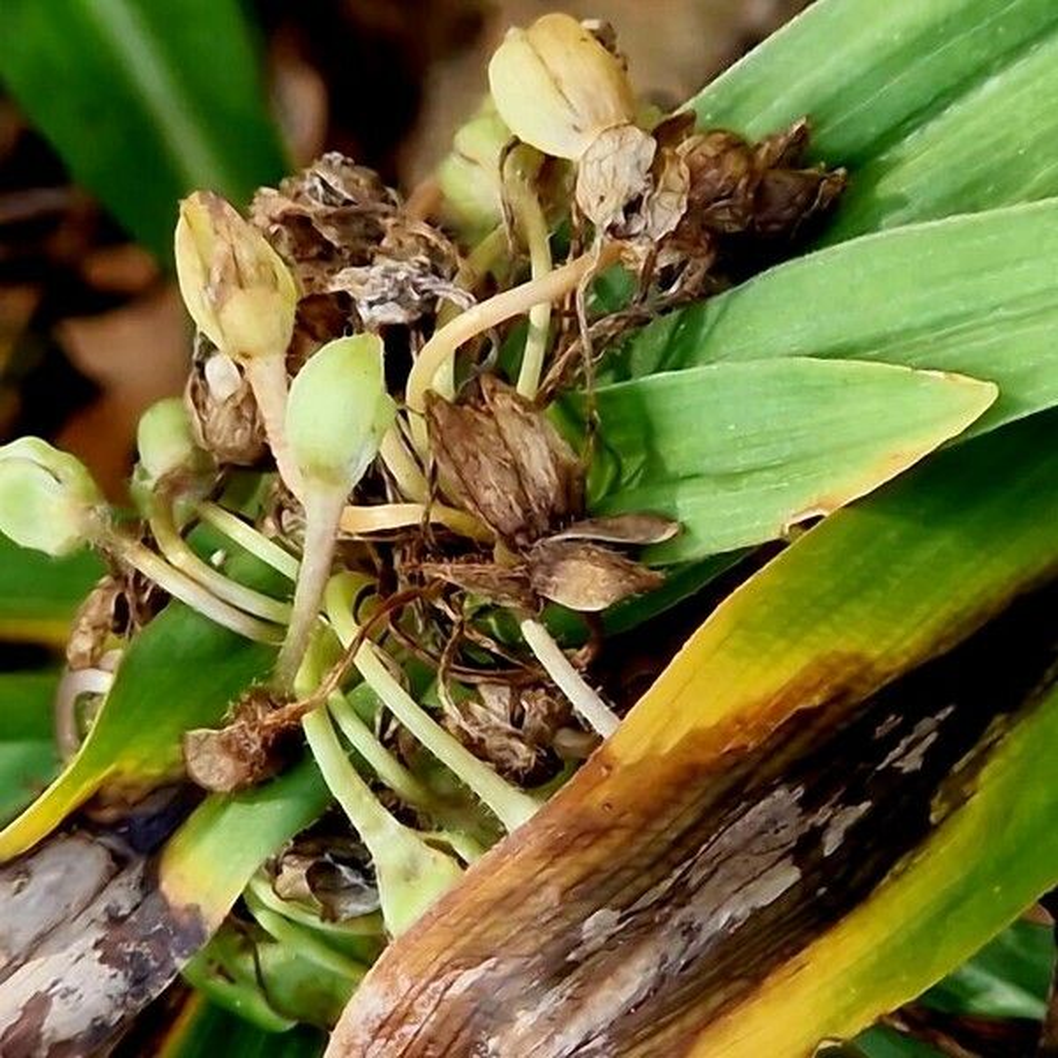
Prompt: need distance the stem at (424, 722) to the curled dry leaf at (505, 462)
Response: 1.7 cm.

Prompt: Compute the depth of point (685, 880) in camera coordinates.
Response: 14.7 cm.

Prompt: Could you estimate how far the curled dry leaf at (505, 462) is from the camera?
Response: 14.7 cm.

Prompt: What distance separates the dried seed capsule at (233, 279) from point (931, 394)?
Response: 4.2 cm.

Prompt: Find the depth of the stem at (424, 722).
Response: 14.9 cm.

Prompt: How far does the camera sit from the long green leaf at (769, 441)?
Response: 15.1 cm.

